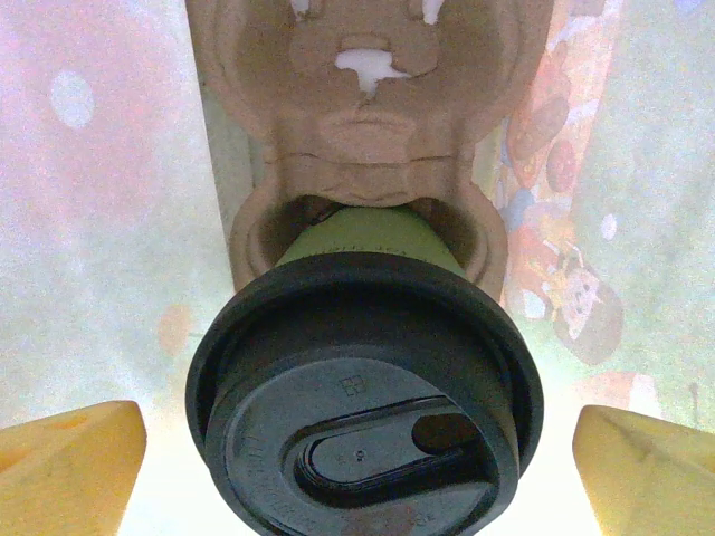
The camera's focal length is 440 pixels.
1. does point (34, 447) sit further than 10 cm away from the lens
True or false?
False.
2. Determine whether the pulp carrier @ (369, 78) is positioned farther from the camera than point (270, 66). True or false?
True.
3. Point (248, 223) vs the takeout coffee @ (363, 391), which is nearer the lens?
The takeout coffee @ (363, 391).
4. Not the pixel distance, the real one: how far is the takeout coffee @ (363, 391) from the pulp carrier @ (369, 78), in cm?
About 13.1 cm.
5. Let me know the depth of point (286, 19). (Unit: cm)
It's about 15.9 cm away.
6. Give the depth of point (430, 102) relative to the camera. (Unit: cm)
It's roughly 15.8 cm from the lens.
